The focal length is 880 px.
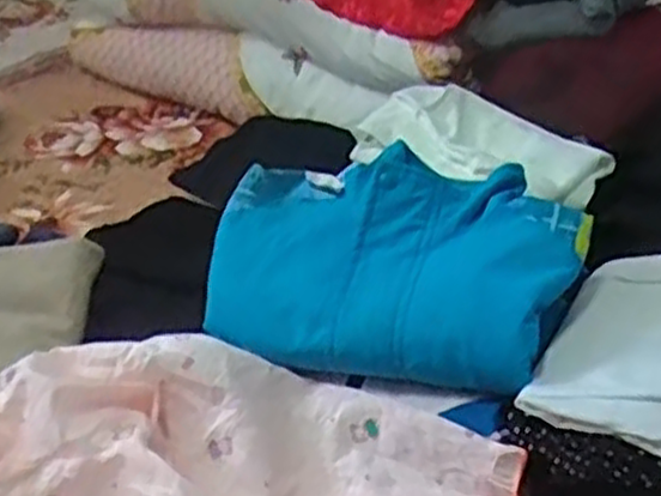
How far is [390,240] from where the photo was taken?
2.399 feet

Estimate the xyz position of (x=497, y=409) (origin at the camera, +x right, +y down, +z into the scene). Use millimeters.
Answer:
(126, 121, 653)

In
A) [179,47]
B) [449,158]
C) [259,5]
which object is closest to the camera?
[449,158]

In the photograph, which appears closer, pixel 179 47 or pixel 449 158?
pixel 449 158

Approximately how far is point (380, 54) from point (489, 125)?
0.190m

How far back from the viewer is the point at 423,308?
0.688 m

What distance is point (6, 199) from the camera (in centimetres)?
114.5

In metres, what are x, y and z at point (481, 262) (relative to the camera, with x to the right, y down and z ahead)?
(0.122, 0.012, 0.700)

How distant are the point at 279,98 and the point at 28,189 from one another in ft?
1.122

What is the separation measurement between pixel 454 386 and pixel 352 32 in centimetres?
54.7

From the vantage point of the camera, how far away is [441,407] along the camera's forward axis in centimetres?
67.8

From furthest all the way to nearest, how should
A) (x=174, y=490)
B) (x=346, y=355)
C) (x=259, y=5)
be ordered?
(x=259, y=5) → (x=346, y=355) → (x=174, y=490)

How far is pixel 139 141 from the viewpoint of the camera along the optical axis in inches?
48.96

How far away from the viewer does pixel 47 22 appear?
1726 millimetres

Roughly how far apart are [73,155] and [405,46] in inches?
19.04

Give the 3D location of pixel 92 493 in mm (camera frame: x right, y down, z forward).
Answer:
(-169, 175, 642)

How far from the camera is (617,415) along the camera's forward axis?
584 mm

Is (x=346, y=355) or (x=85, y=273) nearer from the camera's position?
(x=346, y=355)

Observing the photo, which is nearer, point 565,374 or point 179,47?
point 565,374

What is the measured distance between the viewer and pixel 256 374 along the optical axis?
722 mm

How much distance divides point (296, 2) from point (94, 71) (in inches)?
17.42

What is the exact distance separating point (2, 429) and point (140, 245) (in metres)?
0.364

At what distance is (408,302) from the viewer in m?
0.693
